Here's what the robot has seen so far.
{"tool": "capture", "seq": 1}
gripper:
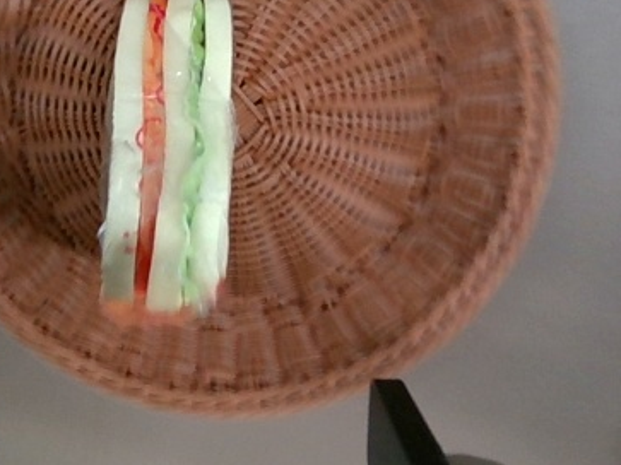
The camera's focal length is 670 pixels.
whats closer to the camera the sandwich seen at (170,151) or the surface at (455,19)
the sandwich seen at (170,151)

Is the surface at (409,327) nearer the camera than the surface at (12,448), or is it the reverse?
the surface at (409,327)

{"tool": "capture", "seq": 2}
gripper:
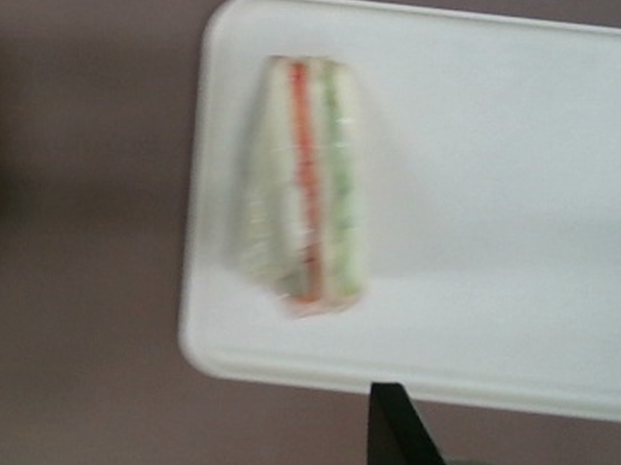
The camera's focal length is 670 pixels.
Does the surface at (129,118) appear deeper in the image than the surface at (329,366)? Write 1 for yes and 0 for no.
0

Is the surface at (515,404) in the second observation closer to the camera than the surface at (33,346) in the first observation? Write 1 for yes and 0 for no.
0

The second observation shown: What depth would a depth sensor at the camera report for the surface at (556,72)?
about 409 mm

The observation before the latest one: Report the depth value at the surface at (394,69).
about 326 mm

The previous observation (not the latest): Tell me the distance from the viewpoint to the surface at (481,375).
about 412 mm

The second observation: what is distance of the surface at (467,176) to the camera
about 433 mm

